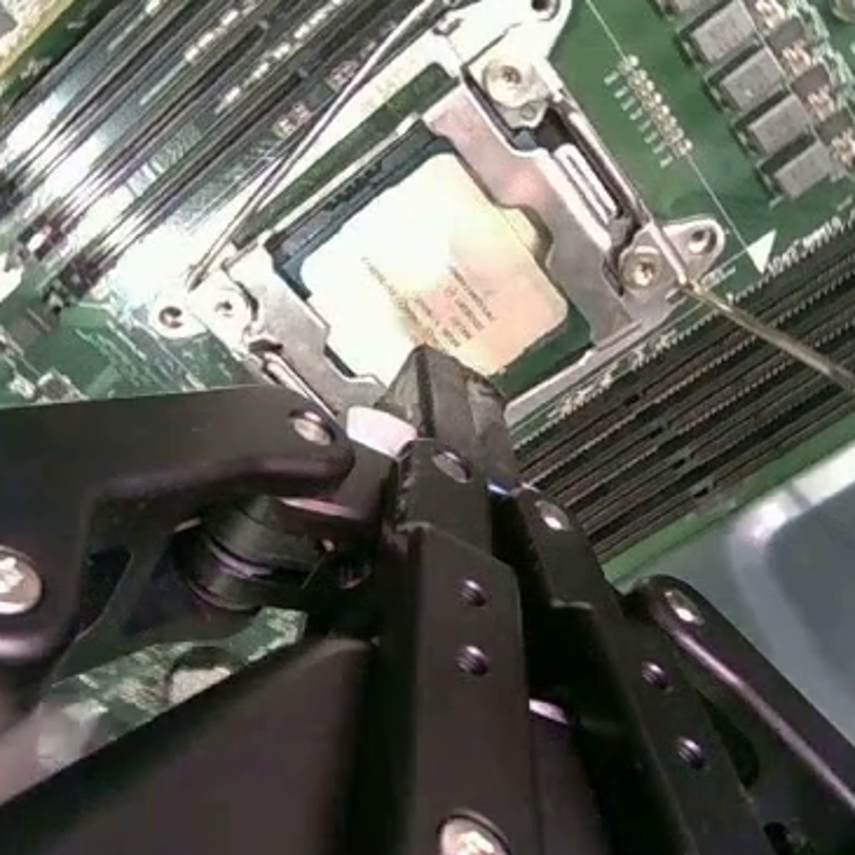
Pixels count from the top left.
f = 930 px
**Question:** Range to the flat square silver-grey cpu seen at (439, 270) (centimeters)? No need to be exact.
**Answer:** about 18 centimeters

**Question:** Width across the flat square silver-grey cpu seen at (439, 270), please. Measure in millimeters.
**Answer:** about 46 millimeters

